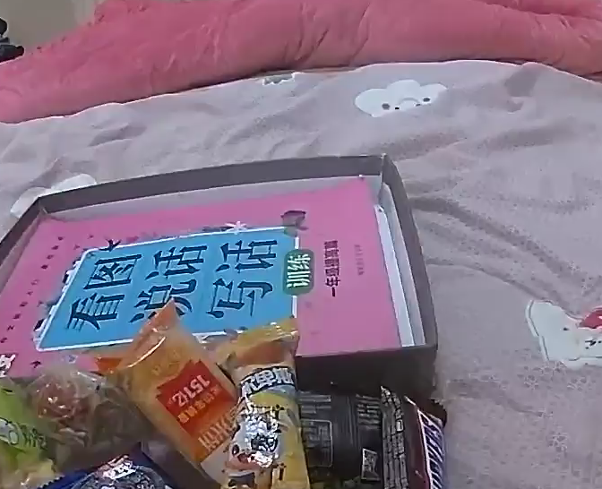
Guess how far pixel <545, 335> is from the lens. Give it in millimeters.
approximately 282 millimeters
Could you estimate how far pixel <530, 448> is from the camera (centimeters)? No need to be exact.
approximately 21 centimeters
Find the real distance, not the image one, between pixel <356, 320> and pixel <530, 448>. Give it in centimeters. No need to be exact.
approximately 13 centimeters
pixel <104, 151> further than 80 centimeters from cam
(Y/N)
N
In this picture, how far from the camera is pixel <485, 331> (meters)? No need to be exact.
approximately 0.29 meters
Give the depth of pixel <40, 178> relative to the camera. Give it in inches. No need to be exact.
approximately 21 inches
